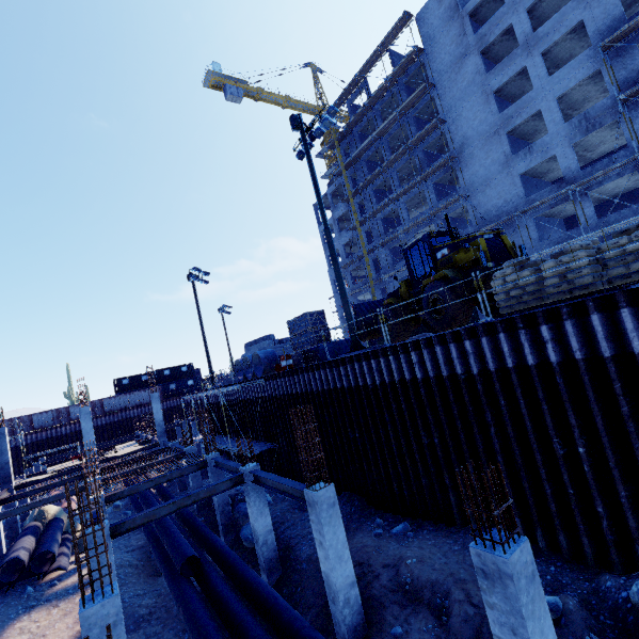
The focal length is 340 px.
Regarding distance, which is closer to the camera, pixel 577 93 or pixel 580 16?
pixel 580 16

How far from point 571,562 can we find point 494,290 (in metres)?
6.93

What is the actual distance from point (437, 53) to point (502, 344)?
125 feet

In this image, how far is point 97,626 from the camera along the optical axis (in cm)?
590

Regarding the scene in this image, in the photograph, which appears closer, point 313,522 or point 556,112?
point 313,522

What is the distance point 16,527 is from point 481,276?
107 feet

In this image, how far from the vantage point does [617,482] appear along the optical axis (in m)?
7.17

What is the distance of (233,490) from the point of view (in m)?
21.0

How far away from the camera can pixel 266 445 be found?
2086 centimetres

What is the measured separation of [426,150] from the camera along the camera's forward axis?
126ft

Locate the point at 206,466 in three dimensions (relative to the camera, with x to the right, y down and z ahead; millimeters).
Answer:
(-5630, 7339, 16882)

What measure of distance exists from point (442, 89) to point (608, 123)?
15.8 metres

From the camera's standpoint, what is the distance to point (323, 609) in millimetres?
10143

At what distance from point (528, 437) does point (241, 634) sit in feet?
28.6

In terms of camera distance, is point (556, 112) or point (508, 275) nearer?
point (508, 275)

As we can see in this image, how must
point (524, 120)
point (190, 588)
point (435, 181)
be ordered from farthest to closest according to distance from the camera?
point (435, 181)
point (524, 120)
point (190, 588)

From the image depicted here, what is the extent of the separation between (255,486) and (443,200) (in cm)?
3351

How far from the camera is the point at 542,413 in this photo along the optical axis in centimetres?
826

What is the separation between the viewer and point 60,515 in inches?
853

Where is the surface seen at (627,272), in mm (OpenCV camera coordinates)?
(6830, -1036, 7571)

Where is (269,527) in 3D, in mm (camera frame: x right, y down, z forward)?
(-1886, 7832, 12710)

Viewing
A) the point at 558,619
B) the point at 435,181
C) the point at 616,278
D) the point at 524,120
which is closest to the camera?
the point at 558,619

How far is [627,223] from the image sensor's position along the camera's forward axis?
23696mm
